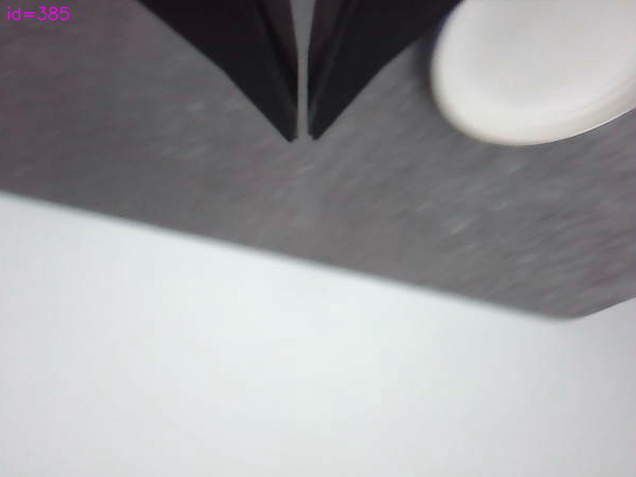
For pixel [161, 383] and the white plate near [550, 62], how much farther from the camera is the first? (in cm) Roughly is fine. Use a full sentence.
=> Pixel [161, 383] sits deeper in the scene than the white plate near [550, 62], by 19cm.
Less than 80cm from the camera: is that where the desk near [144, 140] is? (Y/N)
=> Y
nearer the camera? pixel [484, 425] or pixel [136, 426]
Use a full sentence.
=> From the camera's viewpoint, the closer of pixel [484, 425] and pixel [136, 426] is pixel [136, 426].
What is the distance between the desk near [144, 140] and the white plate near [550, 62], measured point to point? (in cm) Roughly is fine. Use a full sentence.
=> Between the desk near [144, 140] and the white plate near [550, 62], the distance is 45cm.
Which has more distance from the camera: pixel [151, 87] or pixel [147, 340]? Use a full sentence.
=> Comparing how far pixel [147, 340] and pixel [151, 87] are from the camera, the farther is pixel [147, 340].
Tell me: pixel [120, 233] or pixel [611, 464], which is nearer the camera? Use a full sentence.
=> Of pixel [120, 233] and pixel [611, 464], nearest the camera position is pixel [120, 233].
